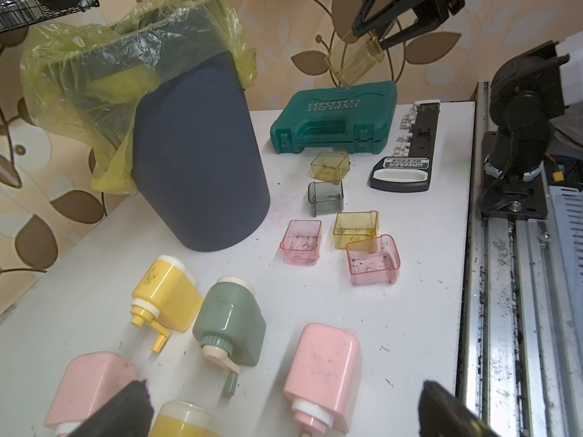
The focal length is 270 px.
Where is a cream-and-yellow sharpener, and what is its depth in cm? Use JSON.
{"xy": [167, 303], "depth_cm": 33.2}
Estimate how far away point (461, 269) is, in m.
0.337
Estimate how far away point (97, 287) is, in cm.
47.4
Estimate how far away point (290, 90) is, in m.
0.786
